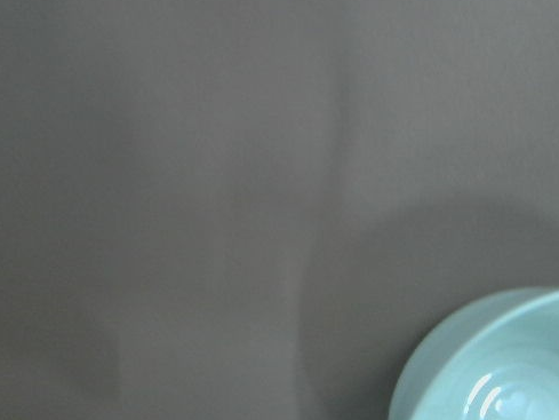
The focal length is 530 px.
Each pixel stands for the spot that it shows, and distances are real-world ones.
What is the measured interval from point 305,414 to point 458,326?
6.0 cm

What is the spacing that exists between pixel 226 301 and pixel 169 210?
0.036 meters

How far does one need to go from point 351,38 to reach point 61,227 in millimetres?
112

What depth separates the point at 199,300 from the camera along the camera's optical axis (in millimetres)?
177

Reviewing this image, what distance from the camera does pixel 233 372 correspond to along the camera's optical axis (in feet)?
0.591

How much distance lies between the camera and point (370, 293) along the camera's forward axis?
0.591 ft

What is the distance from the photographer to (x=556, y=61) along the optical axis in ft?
0.576

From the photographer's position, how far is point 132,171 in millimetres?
172

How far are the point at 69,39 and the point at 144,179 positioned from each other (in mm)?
50

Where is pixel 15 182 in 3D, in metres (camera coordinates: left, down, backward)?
(0.084, -0.009, -0.171)

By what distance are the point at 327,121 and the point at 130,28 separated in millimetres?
70

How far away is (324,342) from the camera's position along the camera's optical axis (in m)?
0.181

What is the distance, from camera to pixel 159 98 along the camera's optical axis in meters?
0.171

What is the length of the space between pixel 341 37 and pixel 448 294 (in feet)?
0.309

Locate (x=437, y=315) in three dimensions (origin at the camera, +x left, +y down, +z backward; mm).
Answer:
(-55, 36, -184)

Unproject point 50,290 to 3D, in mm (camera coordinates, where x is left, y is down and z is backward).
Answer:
(74, 26, -175)

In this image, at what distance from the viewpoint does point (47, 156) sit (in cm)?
17.1

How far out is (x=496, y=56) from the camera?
17.5 cm
